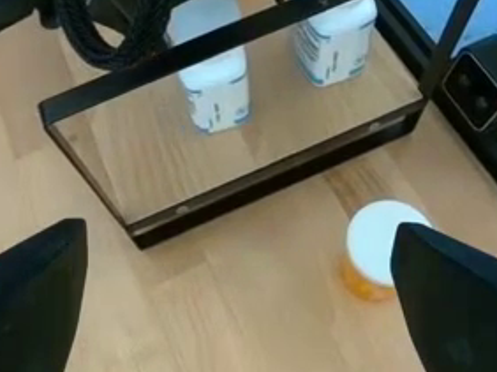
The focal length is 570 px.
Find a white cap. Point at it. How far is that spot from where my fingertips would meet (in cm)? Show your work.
Where the fingertips would meet: at (242, 251), depth ≈ 11.0 cm
White cap: at (370, 235), depth ≈ 29.8 cm
Forward = object depth - fingertip depth = 29.8 - 11.0 = 18.8 cm
Right of the fingertips ≈ 8.5 cm
Down from the fingertips ≈ 2.5 cm
Straight-line distance = √(forward² + right² + down²) = √(18.8² + 8.5² + 2.5²) = 20.8 cm
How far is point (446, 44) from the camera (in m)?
0.305
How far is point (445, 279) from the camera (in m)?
0.087
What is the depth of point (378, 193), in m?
0.375
